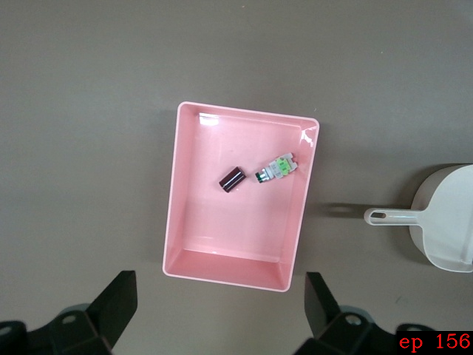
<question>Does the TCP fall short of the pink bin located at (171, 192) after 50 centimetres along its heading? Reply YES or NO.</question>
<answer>NO</answer>
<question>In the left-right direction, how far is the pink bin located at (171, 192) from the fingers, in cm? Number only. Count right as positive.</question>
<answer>-10.9</answer>
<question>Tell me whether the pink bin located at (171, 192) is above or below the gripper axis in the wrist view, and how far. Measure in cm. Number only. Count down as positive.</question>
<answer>-1.1</answer>
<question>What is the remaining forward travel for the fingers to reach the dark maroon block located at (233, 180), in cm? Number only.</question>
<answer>41.8</answer>
